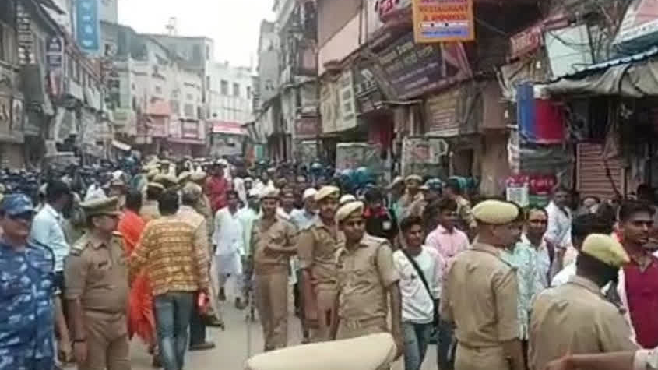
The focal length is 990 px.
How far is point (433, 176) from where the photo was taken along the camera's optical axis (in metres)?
17.4

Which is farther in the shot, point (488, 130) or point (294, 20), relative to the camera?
point (294, 20)

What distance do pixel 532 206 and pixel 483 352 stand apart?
19.5 ft

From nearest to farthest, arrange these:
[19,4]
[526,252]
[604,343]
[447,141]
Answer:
[604,343] < [526,252] < [447,141] < [19,4]

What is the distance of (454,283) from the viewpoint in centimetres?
587

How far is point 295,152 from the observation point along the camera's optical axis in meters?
43.2

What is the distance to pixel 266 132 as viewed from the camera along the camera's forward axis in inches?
2296

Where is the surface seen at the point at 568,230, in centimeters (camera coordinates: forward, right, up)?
(944, 231, -44)

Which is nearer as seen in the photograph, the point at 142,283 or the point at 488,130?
the point at 142,283

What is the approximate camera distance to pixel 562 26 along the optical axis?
11.7 m

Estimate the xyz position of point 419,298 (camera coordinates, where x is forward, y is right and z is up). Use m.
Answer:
(7.48, 0.69, -0.87)

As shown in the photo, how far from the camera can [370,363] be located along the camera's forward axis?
6.86 feet

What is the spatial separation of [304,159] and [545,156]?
26278 mm

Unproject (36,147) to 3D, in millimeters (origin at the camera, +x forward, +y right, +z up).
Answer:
(30259, -8886, 1133)

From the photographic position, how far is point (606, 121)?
1052cm

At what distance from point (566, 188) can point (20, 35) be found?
21.3 m

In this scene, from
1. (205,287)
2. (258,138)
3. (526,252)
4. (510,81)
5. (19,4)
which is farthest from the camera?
(258,138)

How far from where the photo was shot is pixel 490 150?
16.4 metres

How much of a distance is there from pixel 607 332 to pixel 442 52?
12.9m

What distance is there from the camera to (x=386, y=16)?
17.9m

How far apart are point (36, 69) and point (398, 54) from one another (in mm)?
12891

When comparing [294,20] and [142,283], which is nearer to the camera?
[142,283]

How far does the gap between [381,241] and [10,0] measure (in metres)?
22.8
